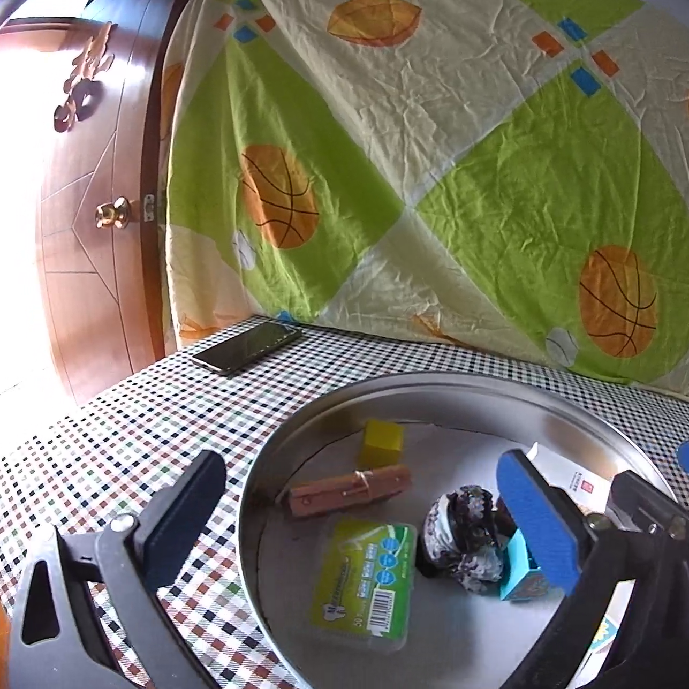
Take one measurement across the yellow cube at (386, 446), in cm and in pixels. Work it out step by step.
Physical size ≈ 2.9 cm
Edges: (362, 442), (402, 449)
Size in pixels = sqrt((402 - 362)^2 + (449 - 442)^2) = 41 px
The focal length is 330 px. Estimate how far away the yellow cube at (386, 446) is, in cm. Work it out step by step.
Depth = focal length * physical size / size in pixels = 330 * 2.9 / 41 = 23.3 cm
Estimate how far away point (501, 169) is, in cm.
33.5
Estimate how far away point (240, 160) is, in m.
0.418
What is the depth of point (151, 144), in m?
0.425
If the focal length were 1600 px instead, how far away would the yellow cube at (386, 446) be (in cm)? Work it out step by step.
Depth = focal length * physical size / size in pixels = 1600 * 2.9 / 41 = 113.2 cm
